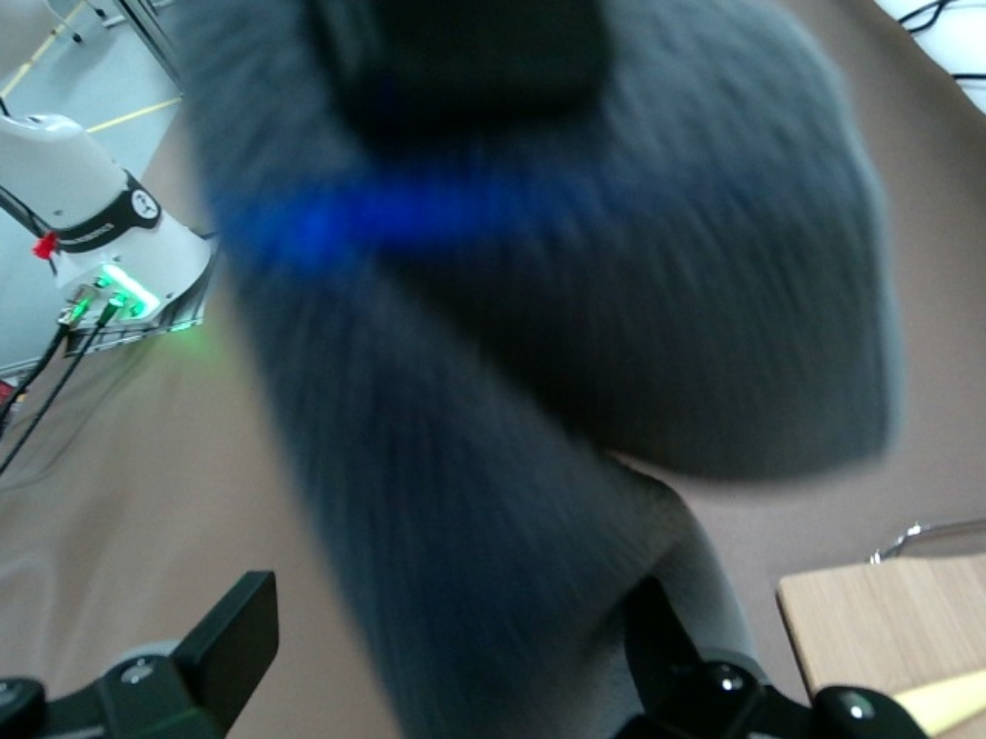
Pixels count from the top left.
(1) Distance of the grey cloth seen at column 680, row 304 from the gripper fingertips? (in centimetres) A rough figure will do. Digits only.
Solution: 10
